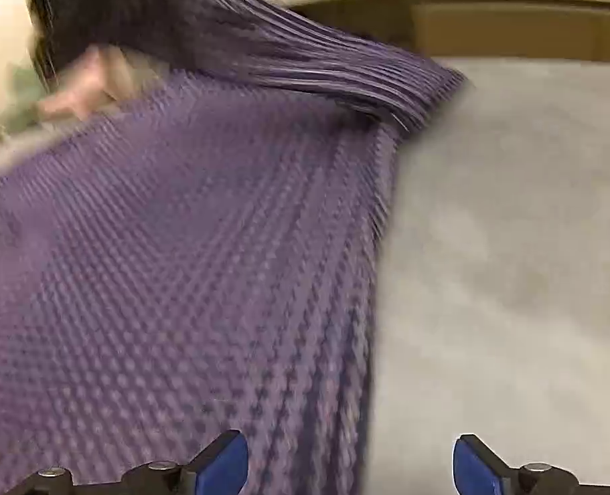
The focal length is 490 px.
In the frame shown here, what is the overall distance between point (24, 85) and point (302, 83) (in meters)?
2.462

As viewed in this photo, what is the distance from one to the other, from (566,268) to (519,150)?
6.62 inches

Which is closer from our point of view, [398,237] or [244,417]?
[244,417]

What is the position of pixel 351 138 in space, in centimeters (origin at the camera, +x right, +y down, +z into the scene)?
(4.2, -10.3, 46.2)

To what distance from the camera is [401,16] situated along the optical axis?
1.598 m

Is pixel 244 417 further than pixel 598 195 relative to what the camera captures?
No

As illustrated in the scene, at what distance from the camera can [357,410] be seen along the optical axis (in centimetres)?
22.9

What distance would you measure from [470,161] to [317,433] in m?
0.288

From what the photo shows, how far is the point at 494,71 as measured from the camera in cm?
60.7

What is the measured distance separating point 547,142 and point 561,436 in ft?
1.021

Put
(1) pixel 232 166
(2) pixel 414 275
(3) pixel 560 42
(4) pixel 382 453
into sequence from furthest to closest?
(3) pixel 560 42
(1) pixel 232 166
(2) pixel 414 275
(4) pixel 382 453

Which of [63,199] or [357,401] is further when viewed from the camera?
[63,199]

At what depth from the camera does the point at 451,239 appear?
13.10 inches

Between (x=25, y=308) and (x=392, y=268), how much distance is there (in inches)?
11.27

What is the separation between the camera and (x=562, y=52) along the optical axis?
132.2cm

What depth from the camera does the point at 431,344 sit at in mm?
262

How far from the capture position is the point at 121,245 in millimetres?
401

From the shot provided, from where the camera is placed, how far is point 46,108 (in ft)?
7.134

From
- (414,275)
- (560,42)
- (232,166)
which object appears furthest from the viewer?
(560,42)

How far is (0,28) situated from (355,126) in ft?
8.764

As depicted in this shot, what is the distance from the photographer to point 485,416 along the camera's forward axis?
0.218m

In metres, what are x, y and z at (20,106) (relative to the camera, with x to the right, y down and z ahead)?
(-1.450, -0.771, 2.218)

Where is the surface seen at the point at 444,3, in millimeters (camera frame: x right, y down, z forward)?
(422, -793, 1432)
